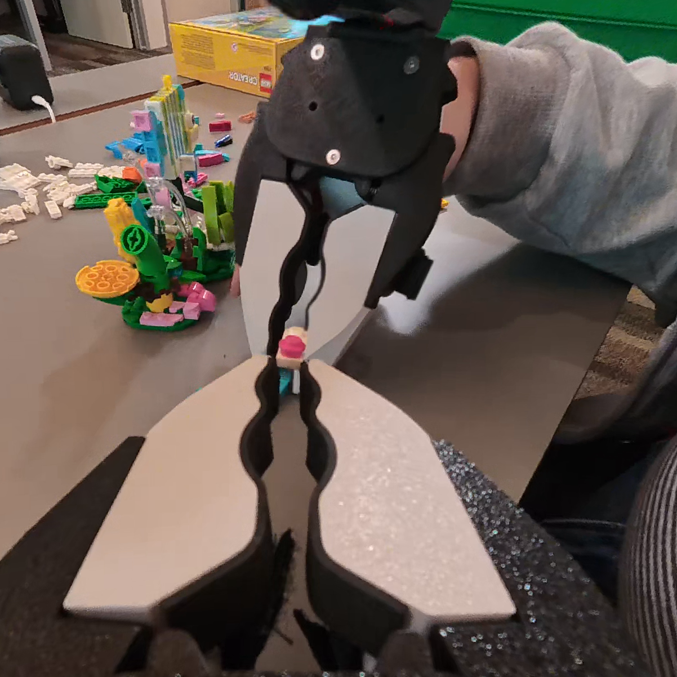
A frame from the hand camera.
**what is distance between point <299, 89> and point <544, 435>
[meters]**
~0.190 m

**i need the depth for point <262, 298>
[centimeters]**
~21.6 cm

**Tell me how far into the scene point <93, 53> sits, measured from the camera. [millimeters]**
~4039 mm

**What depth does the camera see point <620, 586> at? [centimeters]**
~19.9 cm

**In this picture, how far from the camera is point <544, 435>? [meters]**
~0.224 m

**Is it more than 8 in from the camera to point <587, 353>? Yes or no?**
Yes

